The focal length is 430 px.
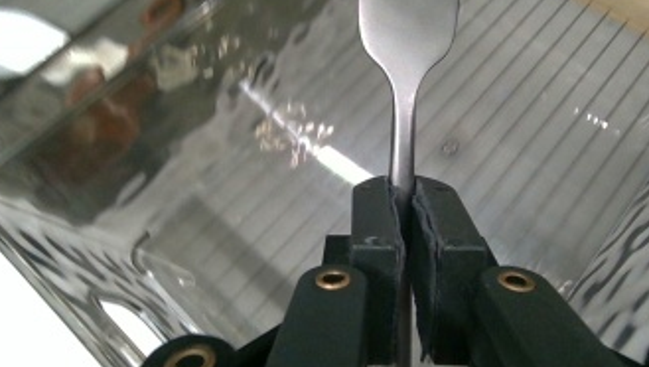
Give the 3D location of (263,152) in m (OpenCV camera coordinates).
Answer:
(-0.028, -0.014, 0.199)

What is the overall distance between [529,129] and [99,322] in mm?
180

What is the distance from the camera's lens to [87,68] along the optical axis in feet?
0.470

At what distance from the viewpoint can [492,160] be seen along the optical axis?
0.187 m

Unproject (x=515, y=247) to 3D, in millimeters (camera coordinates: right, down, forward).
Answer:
(80, 27, 173)

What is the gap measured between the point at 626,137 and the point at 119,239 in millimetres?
230

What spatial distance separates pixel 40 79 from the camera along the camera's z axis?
0.134 m

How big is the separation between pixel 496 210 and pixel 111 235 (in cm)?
16.7

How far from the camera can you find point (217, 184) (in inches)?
7.75

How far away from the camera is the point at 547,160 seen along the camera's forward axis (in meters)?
0.184

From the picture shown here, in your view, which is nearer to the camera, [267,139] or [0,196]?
[0,196]

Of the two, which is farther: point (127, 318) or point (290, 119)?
point (290, 119)

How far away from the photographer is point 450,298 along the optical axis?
7.1cm

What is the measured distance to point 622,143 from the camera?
0.600 ft

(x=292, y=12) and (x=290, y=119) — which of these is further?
(x=290, y=119)

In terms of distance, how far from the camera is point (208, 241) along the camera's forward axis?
189 millimetres

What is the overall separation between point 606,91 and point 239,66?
0.169 m

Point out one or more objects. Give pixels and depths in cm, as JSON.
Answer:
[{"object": "metal fork", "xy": [407, 32], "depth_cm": 8.4}]
